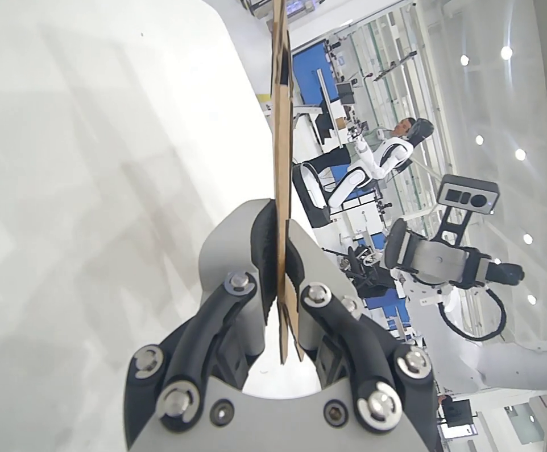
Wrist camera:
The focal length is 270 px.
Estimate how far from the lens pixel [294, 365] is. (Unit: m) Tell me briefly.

That's 0.35 metres.

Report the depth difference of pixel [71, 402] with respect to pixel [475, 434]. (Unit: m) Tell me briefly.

Looks like -4.62 metres.

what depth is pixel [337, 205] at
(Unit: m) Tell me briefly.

Looks like 2.81 metres.

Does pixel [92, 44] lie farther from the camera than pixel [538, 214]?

No.

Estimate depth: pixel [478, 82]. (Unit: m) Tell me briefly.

About 4.20 metres.

